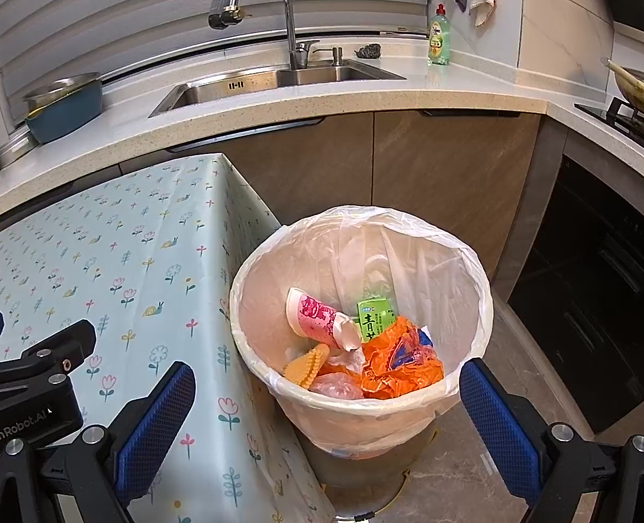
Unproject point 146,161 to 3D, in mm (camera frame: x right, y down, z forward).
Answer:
(-323, -186, 525)

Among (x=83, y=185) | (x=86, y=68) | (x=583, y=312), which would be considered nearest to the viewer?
(x=83, y=185)

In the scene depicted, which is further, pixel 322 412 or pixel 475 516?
pixel 475 516

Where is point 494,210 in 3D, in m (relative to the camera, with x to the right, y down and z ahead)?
(0.503, -0.154, 0.862)

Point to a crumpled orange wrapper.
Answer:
[395,360]

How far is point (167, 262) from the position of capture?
31.2 cm

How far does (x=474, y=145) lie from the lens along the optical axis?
0.699 metres

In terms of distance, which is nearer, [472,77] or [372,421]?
[372,421]

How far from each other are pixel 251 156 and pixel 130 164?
0.775ft

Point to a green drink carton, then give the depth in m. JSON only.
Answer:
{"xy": [376, 318], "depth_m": 0.427}

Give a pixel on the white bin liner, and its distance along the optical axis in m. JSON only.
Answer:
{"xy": [379, 246], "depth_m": 0.400}

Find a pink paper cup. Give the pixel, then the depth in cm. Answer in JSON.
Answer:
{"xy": [318, 315], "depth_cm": 37.8}

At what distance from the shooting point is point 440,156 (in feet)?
2.295

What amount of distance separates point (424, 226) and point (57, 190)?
66.2 cm

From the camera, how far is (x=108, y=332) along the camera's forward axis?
0.806ft

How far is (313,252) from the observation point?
40.0 cm

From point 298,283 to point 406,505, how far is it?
0.704 meters

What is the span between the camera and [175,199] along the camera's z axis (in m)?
0.410

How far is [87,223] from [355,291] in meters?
0.412

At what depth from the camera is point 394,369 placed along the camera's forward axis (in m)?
0.340

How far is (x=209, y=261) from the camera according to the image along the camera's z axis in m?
0.307

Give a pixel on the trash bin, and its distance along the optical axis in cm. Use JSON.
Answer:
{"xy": [477, 299], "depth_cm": 28.9}
